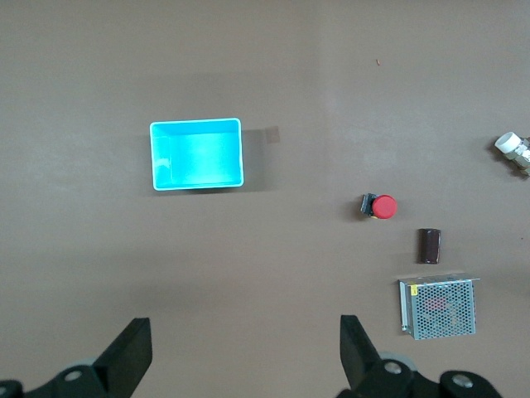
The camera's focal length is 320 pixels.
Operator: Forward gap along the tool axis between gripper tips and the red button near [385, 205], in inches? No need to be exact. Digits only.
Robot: 14
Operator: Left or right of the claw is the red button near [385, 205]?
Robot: right
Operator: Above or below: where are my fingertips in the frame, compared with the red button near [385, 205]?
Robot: below
